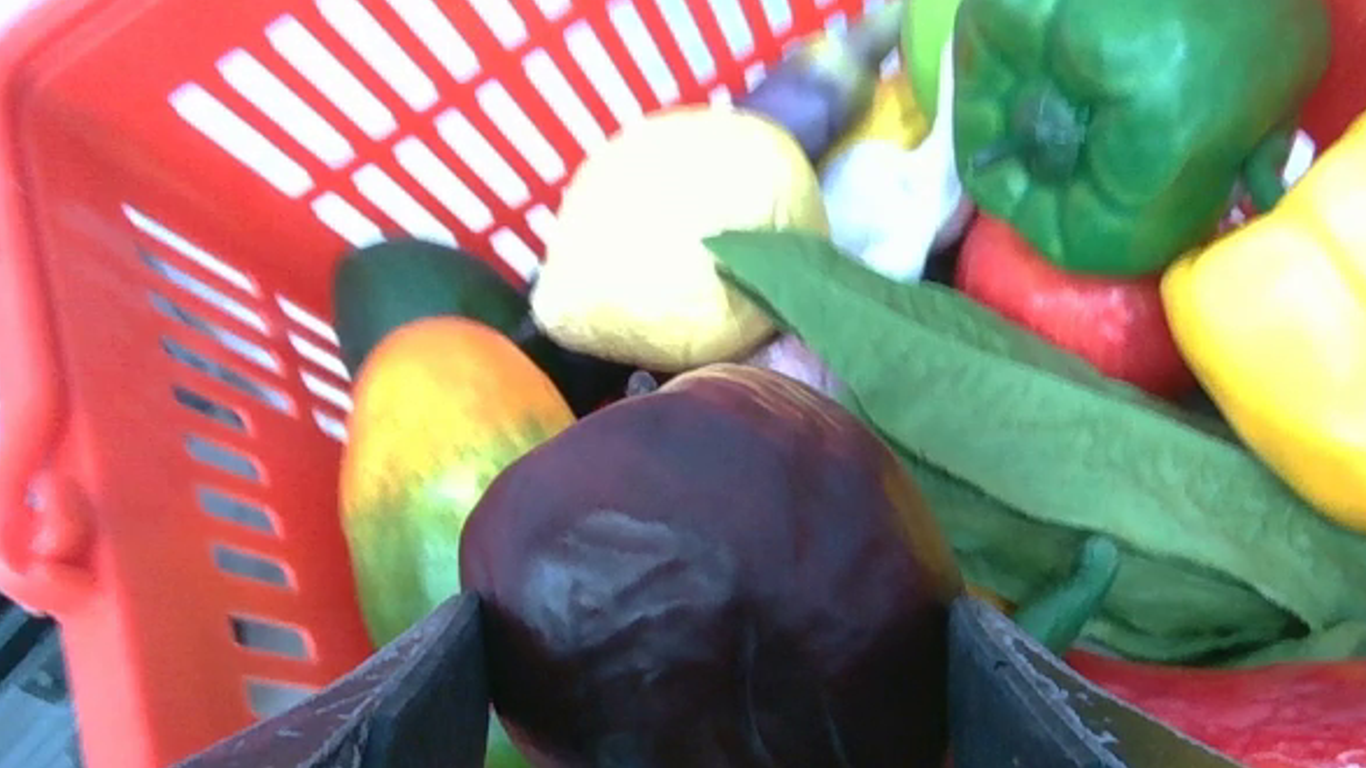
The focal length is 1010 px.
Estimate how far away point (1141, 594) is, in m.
0.232
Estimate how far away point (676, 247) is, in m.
0.262
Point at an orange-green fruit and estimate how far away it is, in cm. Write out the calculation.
Location: (461, 406)
Opposite edges: (351, 565), (505, 337)
Size in pixels = √((505 − 351)² + (565 − 337)²) = 275 px
Real size ≈ 6.6 cm
Depth = focal length × real size ÷ size in pixels = 1010 × 6.6 ÷ 275 = 24.2 cm
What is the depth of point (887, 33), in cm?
31.7
